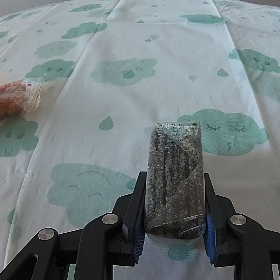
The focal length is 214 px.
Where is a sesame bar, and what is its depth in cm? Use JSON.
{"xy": [174, 176], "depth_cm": 9.3}
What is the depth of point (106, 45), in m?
0.238
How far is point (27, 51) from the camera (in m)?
0.241
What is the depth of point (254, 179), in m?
0.132
